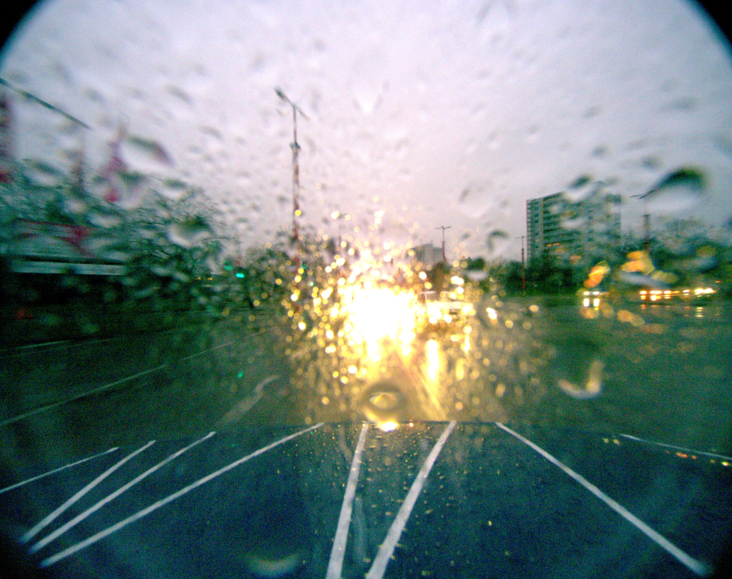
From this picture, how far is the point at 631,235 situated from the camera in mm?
78038

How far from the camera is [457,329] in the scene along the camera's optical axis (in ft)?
36.5

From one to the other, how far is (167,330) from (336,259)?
3602 cm

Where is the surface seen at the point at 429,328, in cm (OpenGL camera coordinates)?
(271, -160, -1130)

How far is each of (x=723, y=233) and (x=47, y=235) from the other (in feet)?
317

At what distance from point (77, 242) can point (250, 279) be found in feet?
108

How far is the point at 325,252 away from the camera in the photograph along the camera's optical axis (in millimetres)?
47589

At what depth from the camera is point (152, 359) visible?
668cm

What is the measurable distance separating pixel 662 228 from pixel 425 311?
97.2 meters

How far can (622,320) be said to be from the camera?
12.0m

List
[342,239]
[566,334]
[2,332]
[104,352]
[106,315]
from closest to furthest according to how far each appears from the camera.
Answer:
[104,352] → [566,334] → [2,332] → [106,315] → [342,239]

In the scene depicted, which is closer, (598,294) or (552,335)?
(552,335)

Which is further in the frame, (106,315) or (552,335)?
(106,315)

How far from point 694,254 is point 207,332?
7213 centimetres

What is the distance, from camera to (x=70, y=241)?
434 inches

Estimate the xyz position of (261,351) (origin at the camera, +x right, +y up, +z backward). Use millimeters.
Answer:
(-3056, -1701, -7386)

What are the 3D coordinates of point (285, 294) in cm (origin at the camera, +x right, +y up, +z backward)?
(-1341, -32, -4182)

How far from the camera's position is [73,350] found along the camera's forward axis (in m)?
7.89

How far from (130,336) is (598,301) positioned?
6105 centimetres

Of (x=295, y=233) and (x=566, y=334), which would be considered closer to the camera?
(x=566, y=334)

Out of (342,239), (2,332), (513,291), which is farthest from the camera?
(513,291)

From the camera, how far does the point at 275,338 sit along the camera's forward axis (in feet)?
31.2

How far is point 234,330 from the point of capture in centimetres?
1164
